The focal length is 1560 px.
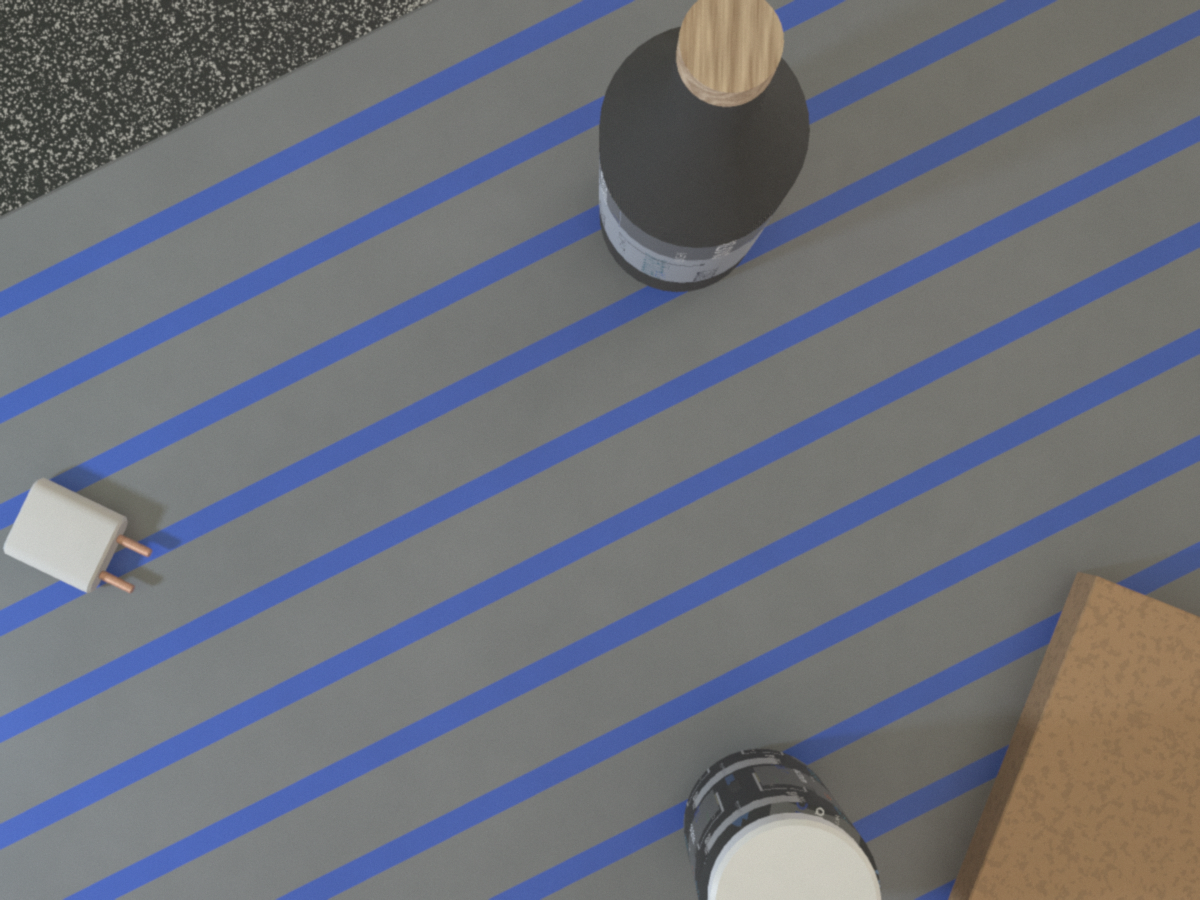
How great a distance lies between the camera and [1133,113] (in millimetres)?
747

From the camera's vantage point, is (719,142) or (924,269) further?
(924,269)

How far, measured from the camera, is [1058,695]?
0.714 meters

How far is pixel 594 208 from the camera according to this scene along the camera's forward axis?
74.6 centimetres

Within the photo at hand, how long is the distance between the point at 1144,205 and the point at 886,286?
0.130m

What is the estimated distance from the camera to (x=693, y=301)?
2.447ft

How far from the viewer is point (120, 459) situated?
745 millimetres

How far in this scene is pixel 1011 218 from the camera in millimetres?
746

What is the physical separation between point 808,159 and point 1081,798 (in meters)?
0.324

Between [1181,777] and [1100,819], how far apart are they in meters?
0.042

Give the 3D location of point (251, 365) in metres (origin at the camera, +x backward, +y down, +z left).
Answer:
(-0.746, -0.041, 0.167)

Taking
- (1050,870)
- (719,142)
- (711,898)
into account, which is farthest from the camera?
(1050,870)

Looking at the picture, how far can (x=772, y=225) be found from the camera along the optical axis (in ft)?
2.449

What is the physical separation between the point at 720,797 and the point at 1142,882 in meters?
0.207

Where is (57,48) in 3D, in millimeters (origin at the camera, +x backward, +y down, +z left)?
(-1469, -379, 512)

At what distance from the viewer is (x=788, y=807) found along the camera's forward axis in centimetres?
61.8

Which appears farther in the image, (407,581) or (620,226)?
(407,581)
